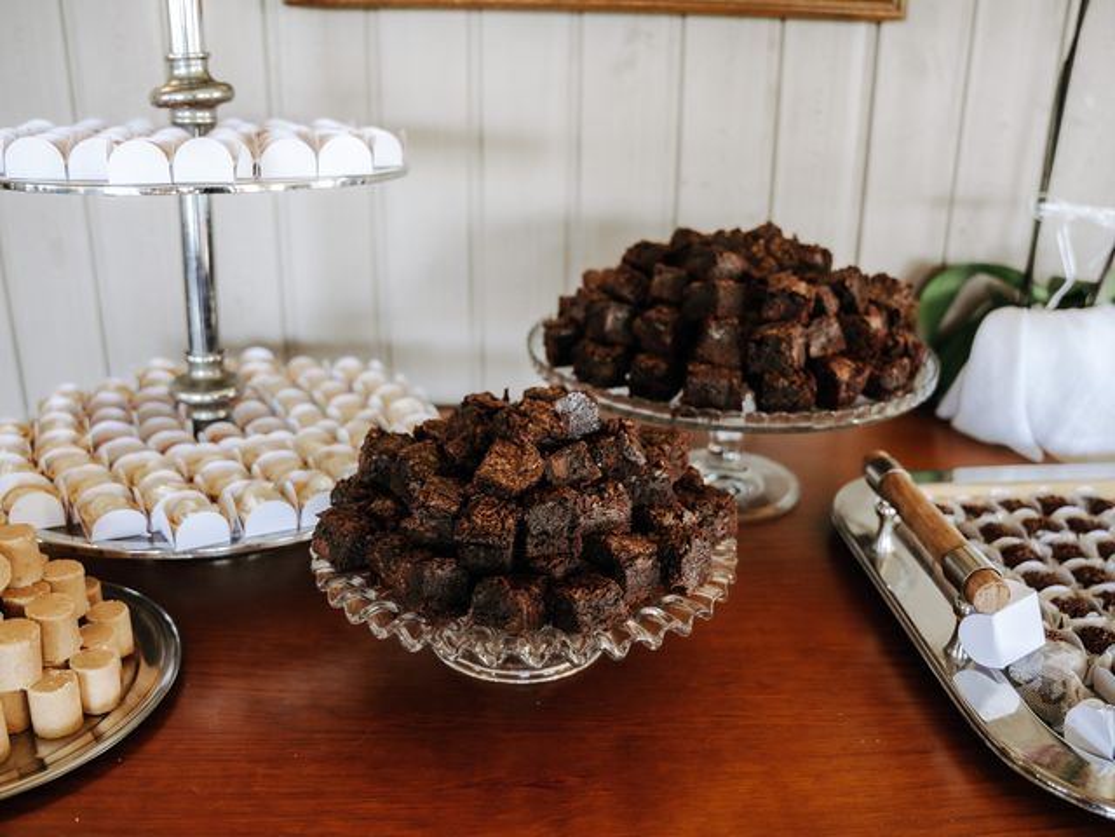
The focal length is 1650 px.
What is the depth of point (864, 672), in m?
1.024
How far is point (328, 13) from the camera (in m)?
1.386
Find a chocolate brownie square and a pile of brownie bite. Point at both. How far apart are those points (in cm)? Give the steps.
Chocolate brownie square: at (509, 604), depth ≈ 90.6 cm
Pile of brownie bite: at (527, 513), depth ≈ 93.0 cm
Offset across the image ≈ 4.9 cm
Depth offset = 93.0 - 90.6 = 2.4 cm
Straight-line distance = √(offset across the image² + depth offset²) = √(4.9² + 2.4²) = 5.5 cm
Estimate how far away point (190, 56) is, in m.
1.158
